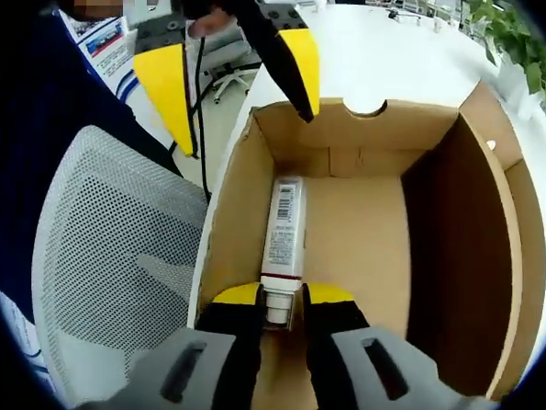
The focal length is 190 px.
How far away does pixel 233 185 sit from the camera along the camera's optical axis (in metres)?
0.103

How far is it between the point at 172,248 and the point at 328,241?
0.539 feet

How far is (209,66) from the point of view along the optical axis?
1452 millimetres

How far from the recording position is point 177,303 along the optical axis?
7.00 inches

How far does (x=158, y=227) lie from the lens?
18.2cm

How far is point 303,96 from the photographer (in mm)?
76

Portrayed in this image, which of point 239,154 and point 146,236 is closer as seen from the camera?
point 239,154

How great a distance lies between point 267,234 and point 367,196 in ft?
0.314

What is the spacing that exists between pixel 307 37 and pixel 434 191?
0.477ft

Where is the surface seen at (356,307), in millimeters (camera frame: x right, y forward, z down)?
(37, 73, 47)

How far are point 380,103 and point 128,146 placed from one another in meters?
0.306

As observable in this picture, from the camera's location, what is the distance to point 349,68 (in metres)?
0.261

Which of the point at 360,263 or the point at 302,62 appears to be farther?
the point at 360,263

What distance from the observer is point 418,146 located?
4.46 inches

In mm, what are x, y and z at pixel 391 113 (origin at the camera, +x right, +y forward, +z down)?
(74, 95, -58)

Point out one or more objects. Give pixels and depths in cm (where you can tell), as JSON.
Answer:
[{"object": "grey mesh chair", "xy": [106, 257]}, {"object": "white tube", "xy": [284, 222], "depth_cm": 13.9}]

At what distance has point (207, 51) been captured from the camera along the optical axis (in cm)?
143.3

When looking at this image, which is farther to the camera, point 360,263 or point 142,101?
point 142,101
